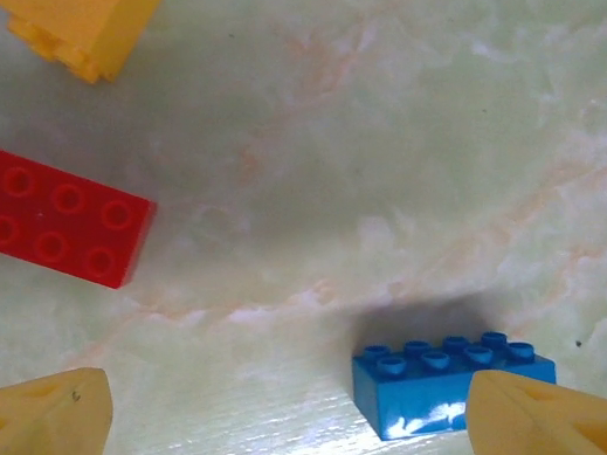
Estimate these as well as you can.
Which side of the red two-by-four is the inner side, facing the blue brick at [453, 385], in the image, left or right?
Right.
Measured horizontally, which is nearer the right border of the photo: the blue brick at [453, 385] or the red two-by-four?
The blue brick.
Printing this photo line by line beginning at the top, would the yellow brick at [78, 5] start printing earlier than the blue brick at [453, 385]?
Yes.
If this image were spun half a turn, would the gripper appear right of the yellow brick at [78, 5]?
No.
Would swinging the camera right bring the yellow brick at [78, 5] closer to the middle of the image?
No.
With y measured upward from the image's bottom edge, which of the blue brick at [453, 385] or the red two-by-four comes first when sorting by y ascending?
The blue brick.
